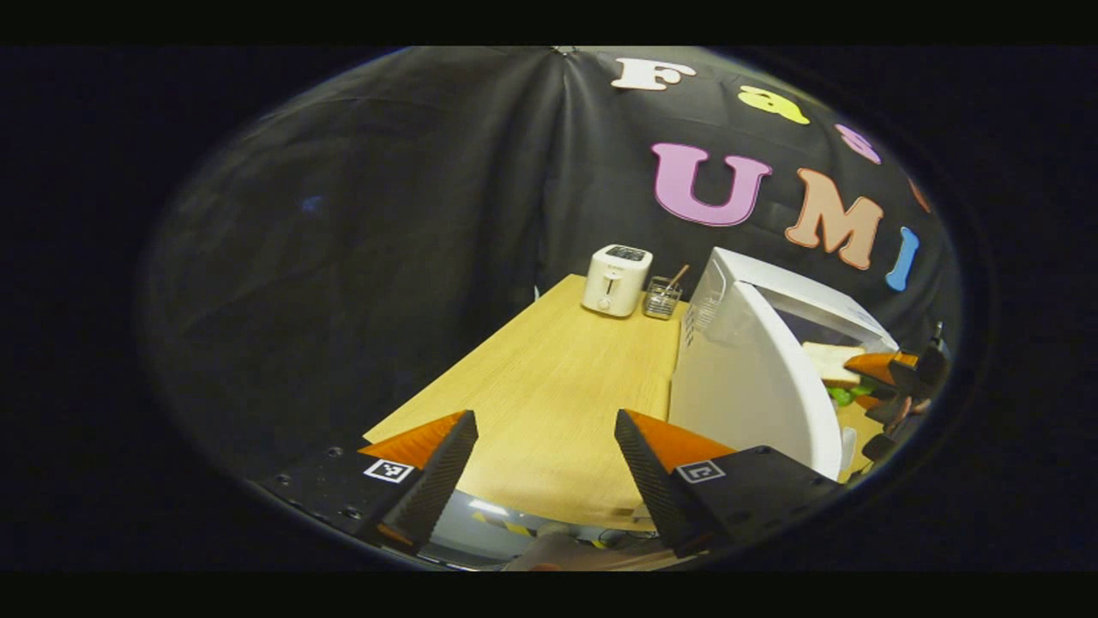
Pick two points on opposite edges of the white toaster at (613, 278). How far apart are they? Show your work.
Actual size ≈ 12.7 cm
Edge pixels: (588, 271), (643, 287)
Apparent size = √((643 − 588)² + (287 − 271)²) = 57 px
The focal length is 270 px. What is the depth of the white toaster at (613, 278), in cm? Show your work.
Depth = focal length × actual size / apparent size = 270 × 12.7 / 57 = 60.2 cm
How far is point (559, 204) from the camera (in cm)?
72.7
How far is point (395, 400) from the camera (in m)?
0.504
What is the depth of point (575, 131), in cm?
61.6
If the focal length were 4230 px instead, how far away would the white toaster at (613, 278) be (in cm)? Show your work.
Depth = focal length × actual size / apparent size = 4230 × 12.7 / 57 = 942.5 cm
